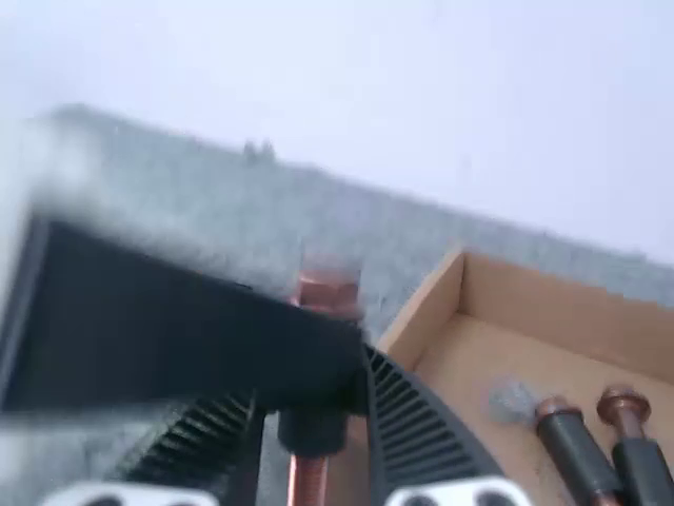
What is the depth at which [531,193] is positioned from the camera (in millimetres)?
384

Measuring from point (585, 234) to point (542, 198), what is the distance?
0.042m

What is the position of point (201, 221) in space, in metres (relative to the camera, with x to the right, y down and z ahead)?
(-0.099, -0.020, 0.359)

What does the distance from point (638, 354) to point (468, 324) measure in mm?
81

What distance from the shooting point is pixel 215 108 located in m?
0.505

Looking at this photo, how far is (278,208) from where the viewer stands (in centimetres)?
39.0

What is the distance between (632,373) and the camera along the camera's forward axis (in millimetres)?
234

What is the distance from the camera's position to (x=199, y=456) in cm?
8.2

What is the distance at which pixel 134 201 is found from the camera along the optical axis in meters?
0.385

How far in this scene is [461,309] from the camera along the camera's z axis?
271 mm

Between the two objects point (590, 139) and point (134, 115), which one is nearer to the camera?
point (590, 139)

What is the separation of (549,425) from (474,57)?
0.923ft

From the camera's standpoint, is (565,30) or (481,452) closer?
(481,452)

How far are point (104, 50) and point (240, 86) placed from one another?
19.1 centimetres

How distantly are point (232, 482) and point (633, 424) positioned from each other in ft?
0.588

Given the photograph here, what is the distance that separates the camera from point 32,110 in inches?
25.36

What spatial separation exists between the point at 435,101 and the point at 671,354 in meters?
0.252

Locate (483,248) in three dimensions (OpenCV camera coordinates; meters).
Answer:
(0.112, 0.000, 0.354)

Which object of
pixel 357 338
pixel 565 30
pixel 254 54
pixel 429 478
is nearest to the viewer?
pixel 429 478

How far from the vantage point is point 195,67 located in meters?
0.496

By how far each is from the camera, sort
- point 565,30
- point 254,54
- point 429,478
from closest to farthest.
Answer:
point 429,478 → point 565,30 → point 254,54

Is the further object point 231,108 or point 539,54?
point 231,108

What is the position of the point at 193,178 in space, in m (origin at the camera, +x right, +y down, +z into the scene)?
(-0.127, -0.064, 0.435)
